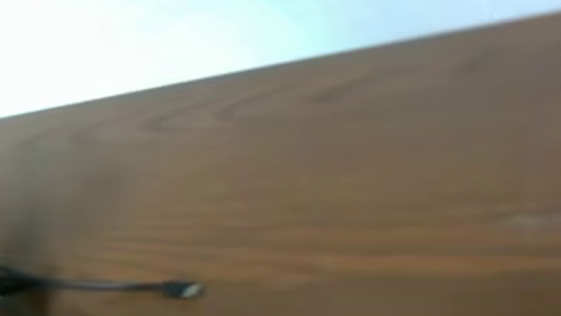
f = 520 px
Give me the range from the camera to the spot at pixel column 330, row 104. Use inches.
19.6in
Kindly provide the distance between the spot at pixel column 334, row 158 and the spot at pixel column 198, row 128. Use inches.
6.8in
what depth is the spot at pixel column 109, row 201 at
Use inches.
18.1in
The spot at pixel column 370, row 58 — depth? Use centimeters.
55.7cm
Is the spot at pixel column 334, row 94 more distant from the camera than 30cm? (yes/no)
Yes
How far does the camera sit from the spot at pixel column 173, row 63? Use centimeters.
64.0cm
